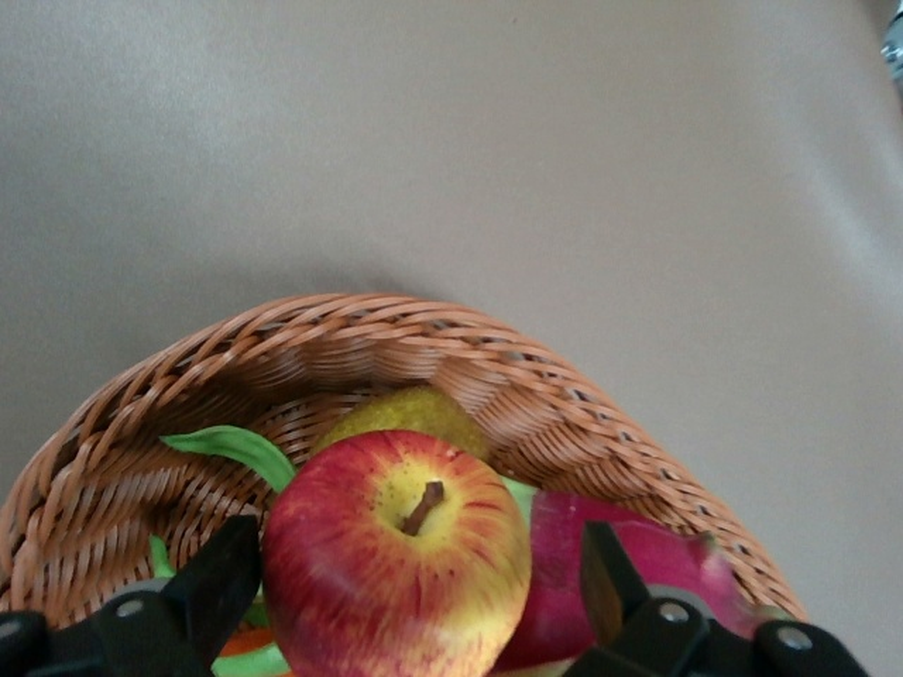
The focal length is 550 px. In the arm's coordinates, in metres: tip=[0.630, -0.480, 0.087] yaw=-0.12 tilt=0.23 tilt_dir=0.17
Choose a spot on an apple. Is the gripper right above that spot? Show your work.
Apple: at (397, 557)
Spot straight below the gripper: (421, 551)
Offset right in the image ≈ -0.010 m
Offset up in the image ≈ 0.012 m
Image right, in the arm's axes = (cos(yaw), sin(yaw)) = (cos(-0.12), sin(-0.12)) = (0.993, -0.120)
Image up, in the arm's axes = (-sin(yaw), cos(yaw)) = (0.120, 0.993)
Move = offset right × image right + offset up × image up = -0.010 × (0.993, -0.120) + 0.012 × (0.120, 0.993) = (-0.008, 0.013) m
Target = tip + move = (0.630, -0.480) + (-0.008, 0.013) = (0.622, -0.467) m
Length of the move = √((-0.008)² + 0.013²) = 0.015 m
Lined up (within 0.02 m)? 0.015 < 0.02, so yes
